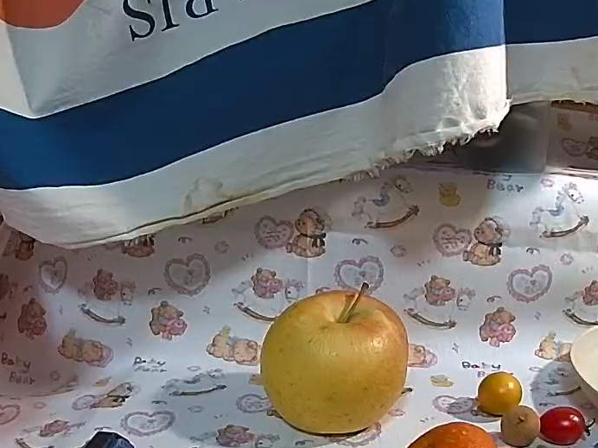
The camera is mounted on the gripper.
What distance is the yellow apple at (333,360) from the camera at? Answer in m. Format: JSON Answer: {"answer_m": 0.284}
Estimate depth: the yellow tomato at (501,391). Answer in m. Format: JSON Answer: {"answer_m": 0.320}
What gripper opening do I need for the yellow apple at (333,360)? Answer in m. Format: JSON Answer: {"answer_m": 0.084}
I'm wondering how far the red cherry tomato at (564,425) is from the yellow apple at (333,360). Answer in m. Format: JSON Answer: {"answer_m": 0.141}
